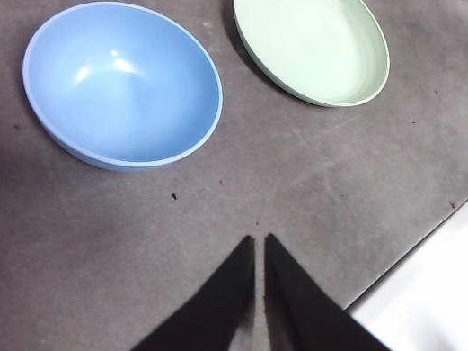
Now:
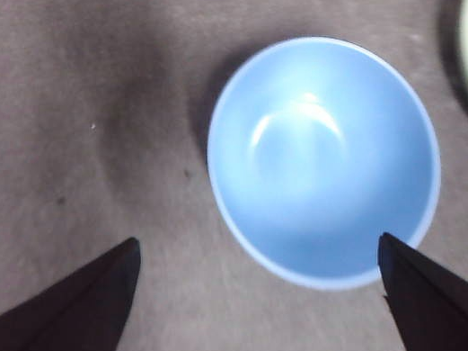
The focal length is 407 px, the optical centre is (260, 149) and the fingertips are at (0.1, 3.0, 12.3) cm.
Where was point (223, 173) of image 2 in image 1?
[44, 100]
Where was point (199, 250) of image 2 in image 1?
[36, 187]
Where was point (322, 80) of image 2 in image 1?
[124, 40]
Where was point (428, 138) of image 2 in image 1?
[212, 74]
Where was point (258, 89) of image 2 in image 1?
[68, 42]
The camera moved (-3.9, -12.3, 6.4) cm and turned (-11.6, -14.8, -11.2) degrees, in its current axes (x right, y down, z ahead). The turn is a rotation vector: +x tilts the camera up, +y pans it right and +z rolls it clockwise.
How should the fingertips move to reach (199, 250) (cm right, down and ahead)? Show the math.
Match in image 1: (36, 187)
Lens distortion: small
Without the rotation = (36, 187) rotated by (11.6, 14.8, 11.2) degrees = (161, 74)
Disparity in y = 74 - 250 = -176 px
Pixels from centre = 74 - 149 = -75 px
Depth = (focal length * move down - pixels from centre * move ahead) / disparity = (407 * (-12.3) - (-75) * 6.4) / (-176) = (-5006.1 - (-480)) / (-176) = -4526.1 / (-176) = 25.7 cm
Right of the camera = (x - centre x) * depth / focal length = (199 - 260) * 25.7 / 407 = -3.9 cm
Down from the camera = (y - centre y) * depth / focal length = (250 - 149) * 25.7 / 407 = 6.4 cm
Offset = (right, down, depth) - fingertips = (-3.9, 6.4, 25.7) - (0.1, 3.0, 12.3) = (-4.0, 3.4, 13.4) cm
Between the fingers? no
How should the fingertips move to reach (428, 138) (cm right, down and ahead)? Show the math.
Match in image 1: (212, 74)
Lens distortion: small
Without the rotation = (212, 74) rotated by (11.6, 14.8, 11.2) degrees = (343, -15)
Disparity in y = -15 - 138 = -153 px
Pixels from centre = -15 - 149 = -164 px
Depth = (focal length * move down - pixels from centre * move ahead) / disparity = (407 * (-12.3) - (-164) * 6.4) / (-153) = (-5006.1 - (-1049.6)) / (-153) = -3956.5 / (-153) = 25.9 cm
Right of the camera = (x - centre x) * depth / focal length = (428 - 260) * 25.9 / 407 = 10.7 cm
Down from the camera = (y - centre y) * depth / focal length = (138 - 149) * 25.9 / 407 = -0.7 cm
Offset = (right, down, depth) - fingertips = (10.7, -0.7, 25.9) - (0.1, 3.0, 12.3) = (10.6, -3.7, 13.6) cm
Between the fingers? no
